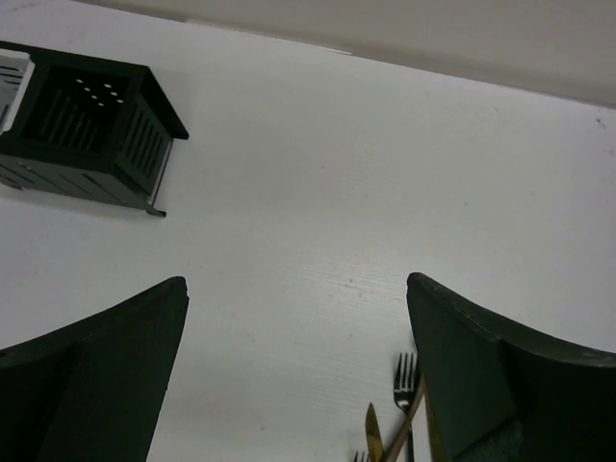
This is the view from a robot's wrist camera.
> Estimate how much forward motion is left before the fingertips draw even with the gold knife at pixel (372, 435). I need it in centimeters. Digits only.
0.8
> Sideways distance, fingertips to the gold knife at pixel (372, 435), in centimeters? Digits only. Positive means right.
6.9
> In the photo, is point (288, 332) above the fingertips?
no
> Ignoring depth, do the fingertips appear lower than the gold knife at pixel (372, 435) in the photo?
no
